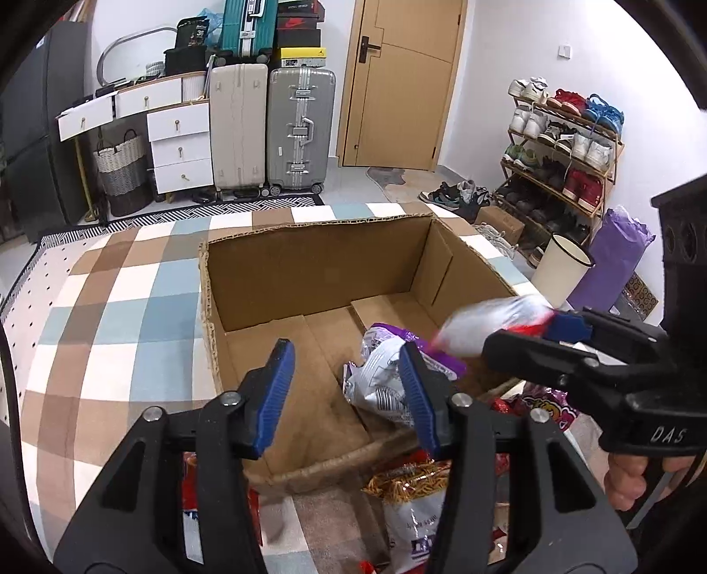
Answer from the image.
[INFO] pixel x=161, y=216 vs the cardboard box located at x=309, y=265 depth delta: 1.03 m
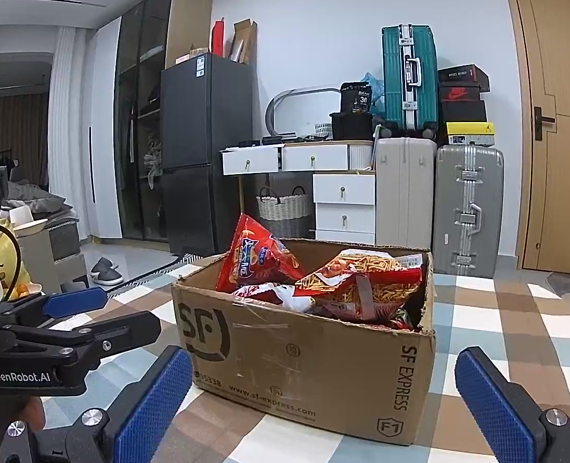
[INFO] the red bag located at x=252, y=261 vs the orange bag located at x=361, y=287 depth delta: 0.07 m
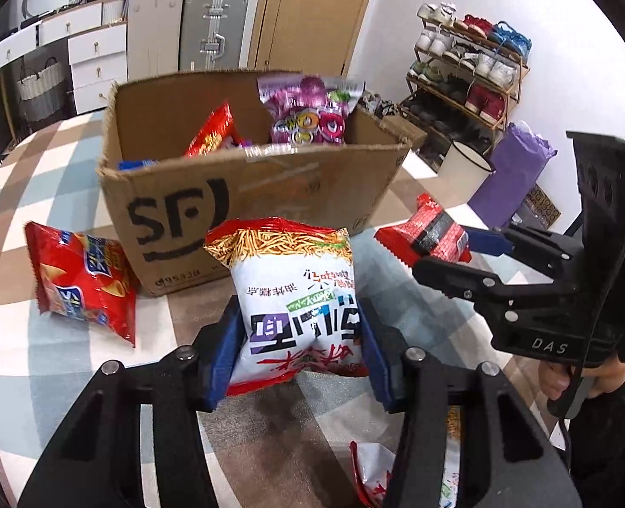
[INFO] pixel x=104, y=87 vs the purple bag located at x=307, y=111 depth delta: 0.71 m
